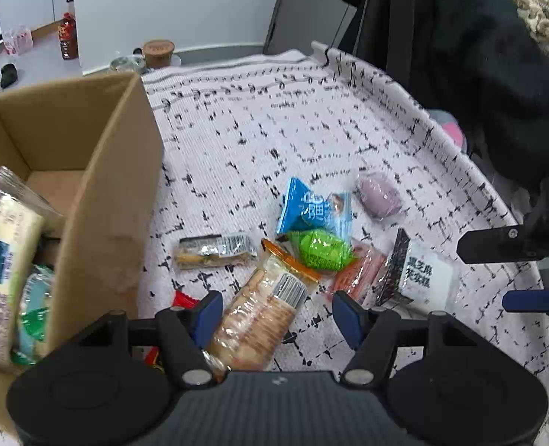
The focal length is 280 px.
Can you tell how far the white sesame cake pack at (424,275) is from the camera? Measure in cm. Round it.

about 19 cm

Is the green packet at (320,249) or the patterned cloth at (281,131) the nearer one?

the green packet

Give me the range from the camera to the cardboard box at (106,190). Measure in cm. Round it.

about 11 cm

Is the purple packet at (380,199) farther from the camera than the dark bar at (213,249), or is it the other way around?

the purple packet

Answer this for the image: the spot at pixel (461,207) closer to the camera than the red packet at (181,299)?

nope

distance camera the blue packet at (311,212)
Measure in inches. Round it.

about 8 in

